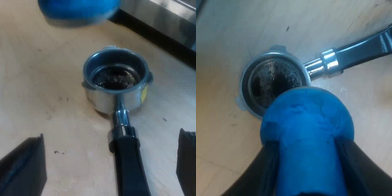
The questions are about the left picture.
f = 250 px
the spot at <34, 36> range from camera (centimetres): 30.6
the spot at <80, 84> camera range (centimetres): 26.2
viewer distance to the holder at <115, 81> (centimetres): 23.9
